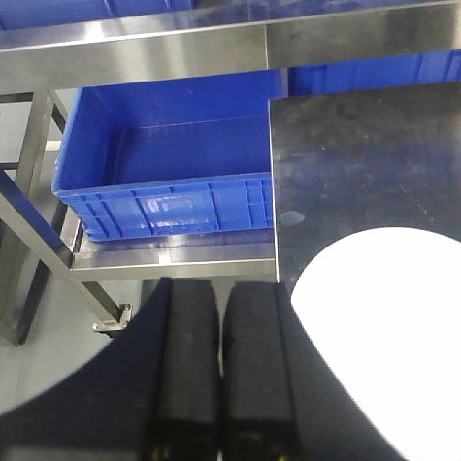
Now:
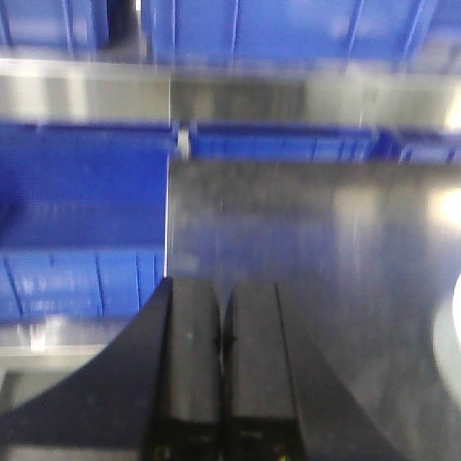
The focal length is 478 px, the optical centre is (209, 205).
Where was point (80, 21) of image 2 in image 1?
out of view
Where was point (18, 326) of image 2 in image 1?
[151, 243]
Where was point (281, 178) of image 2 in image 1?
[386, 112]
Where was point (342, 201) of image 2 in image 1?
[452, 132]
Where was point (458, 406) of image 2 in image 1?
out of view
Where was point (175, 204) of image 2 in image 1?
[278, 153]
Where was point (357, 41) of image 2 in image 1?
out of view
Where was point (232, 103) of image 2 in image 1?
[330, 42]
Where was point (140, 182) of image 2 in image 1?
[242, 97]
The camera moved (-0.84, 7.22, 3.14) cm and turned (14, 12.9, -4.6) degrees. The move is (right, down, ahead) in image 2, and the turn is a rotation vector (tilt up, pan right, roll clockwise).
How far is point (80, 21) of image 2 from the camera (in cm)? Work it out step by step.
In image 1: out of view, so can't triangulate
Estimated depth ≈ 49.1 cm
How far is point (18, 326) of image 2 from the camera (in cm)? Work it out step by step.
In image 1: (151, 243)
Lens distortion: small
Without the rotation = (151, 243) rotated by (-14, -12.9, 4.6) degrees = (22, 362)
Parallax in y = 362 − 326 = 36 px
Pixels from centre = 362 − 205 = 157 px
Depth = (focal length × move down − pixels from centre × move ahead) / parallax = (478 × 7.22 − 157 × 3.14) / 36 = (3451.16 − 492.98) / 36 = 2958.18 / 36 = 82.2 cm
